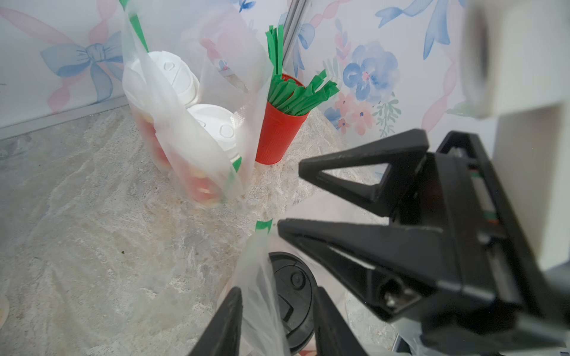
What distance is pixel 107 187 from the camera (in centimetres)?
33.7

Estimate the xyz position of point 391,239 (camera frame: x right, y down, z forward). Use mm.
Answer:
(48, 24, 88)

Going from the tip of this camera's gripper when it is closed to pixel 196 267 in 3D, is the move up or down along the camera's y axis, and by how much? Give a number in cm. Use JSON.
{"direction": "down", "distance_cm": 8.6}

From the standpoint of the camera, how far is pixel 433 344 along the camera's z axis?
96 millimetres

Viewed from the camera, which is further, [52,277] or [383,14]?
[383,14]

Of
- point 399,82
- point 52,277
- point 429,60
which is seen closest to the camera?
point 52,277

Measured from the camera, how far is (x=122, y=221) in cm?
32.5

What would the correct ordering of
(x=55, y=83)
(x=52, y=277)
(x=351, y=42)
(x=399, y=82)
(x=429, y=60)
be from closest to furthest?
1. (x=52, y=277)
2. (x=55, y=83)
3. (x=429, y=60)
4. (x=399, y=82)
5. (x=351, y=42)

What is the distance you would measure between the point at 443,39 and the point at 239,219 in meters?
0.552

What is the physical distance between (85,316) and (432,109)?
0.747 metres

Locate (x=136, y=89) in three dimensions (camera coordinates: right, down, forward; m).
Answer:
(-0.167, -0.100, 0.231)

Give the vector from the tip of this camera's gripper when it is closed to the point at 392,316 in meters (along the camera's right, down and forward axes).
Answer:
(0.056, 0.013, 0.005)

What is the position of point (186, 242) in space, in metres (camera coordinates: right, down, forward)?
(-0.164, 0.100, 0.346)

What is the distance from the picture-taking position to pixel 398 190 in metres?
0.136

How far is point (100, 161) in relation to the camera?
0.349m

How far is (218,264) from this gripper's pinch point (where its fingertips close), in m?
0.291

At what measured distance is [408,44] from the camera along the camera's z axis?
46.3 centimetres

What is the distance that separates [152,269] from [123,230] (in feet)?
0.250

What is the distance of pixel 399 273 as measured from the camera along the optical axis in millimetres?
84

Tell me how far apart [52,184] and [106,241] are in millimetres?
121

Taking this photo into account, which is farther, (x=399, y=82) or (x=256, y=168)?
(x=399, y=82)

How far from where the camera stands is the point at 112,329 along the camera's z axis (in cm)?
27.0

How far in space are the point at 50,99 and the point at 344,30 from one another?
0.661m

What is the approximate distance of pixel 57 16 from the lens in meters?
0.289

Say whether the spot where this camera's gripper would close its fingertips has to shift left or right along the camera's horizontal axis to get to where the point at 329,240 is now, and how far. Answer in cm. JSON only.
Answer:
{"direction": "right", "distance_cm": 2.4}

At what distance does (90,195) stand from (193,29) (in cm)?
29.3

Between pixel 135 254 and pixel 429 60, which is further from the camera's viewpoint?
pixel 429 60
